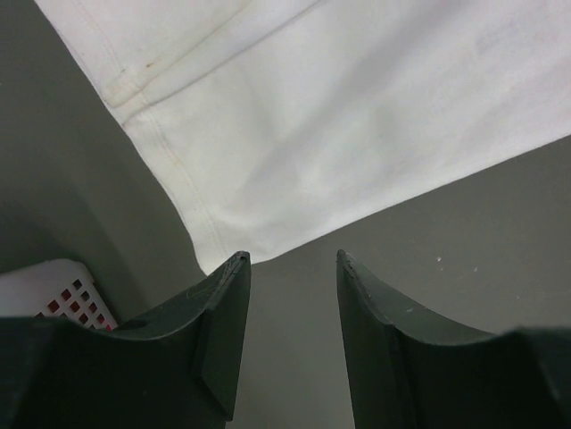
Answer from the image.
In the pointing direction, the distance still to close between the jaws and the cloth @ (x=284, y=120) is 8.0 cm.
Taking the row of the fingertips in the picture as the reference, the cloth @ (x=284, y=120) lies above it.
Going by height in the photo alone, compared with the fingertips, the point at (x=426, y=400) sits lower.
